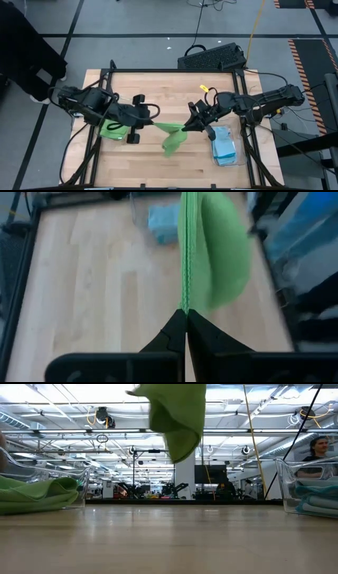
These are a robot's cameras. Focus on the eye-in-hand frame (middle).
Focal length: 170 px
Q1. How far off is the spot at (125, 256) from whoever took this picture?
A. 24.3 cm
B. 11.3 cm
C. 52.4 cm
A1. C

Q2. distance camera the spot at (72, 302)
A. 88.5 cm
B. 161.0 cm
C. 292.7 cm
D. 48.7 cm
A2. D

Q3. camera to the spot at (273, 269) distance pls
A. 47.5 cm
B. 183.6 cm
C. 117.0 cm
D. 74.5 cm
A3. A

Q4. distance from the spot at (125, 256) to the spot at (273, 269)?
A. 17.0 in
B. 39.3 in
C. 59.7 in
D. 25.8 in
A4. A

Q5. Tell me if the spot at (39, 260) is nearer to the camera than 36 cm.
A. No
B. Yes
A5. A

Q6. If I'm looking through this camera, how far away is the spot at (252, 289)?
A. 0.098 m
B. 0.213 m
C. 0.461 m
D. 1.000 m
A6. C

